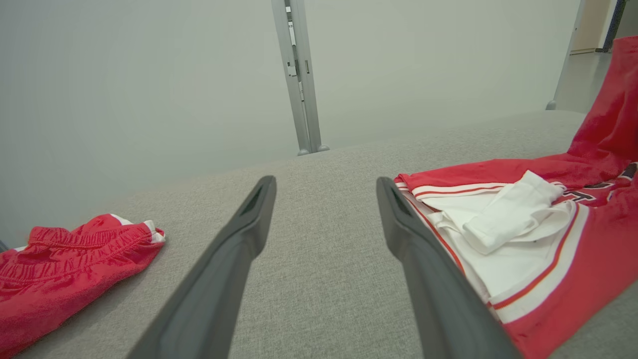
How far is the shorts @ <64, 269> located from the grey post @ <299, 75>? 0.620 m
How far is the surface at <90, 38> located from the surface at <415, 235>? 0.799 m
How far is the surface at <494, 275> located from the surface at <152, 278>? 0.313 m
